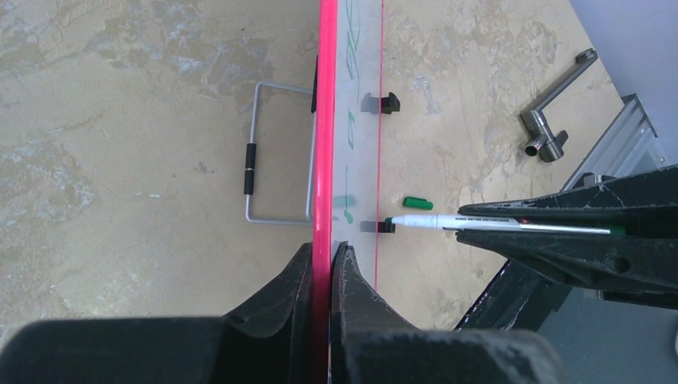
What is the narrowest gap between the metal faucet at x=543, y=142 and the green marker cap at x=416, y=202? 182 mm
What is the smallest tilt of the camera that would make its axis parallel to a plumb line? 21 deg
